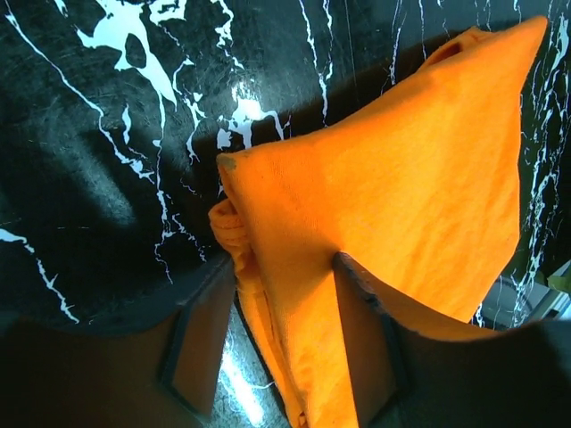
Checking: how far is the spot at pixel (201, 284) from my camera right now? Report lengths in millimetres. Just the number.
103

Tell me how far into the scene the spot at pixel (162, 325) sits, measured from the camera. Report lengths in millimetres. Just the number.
70

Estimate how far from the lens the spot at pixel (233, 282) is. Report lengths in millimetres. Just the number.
148

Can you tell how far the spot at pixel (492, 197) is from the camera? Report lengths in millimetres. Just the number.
245

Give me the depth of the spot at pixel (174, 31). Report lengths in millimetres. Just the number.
115

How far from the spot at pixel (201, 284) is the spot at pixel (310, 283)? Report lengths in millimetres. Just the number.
58

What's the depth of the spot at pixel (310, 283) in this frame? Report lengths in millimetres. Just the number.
148

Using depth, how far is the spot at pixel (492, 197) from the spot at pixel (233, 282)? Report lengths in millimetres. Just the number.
200

